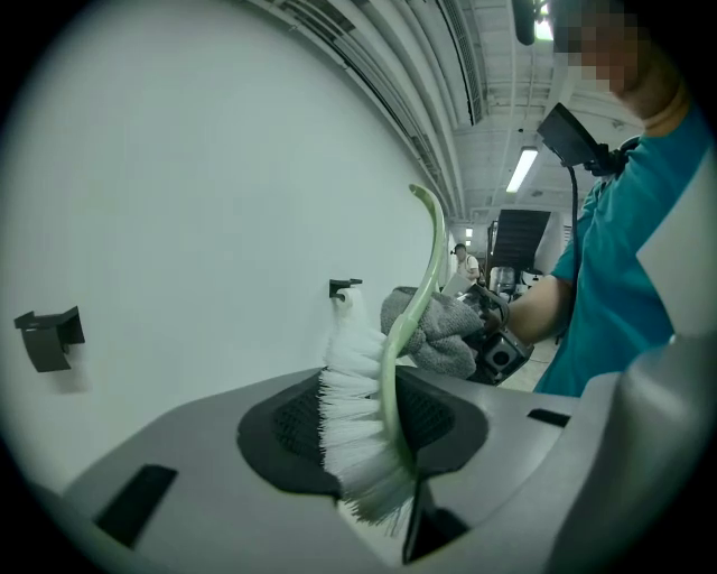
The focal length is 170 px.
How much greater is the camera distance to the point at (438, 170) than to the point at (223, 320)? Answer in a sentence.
The point at (438, 170) is farther by 1605 mm.

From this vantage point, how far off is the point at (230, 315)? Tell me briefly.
495 mm or so.

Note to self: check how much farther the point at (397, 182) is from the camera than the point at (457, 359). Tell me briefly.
Something like 1370 mm.

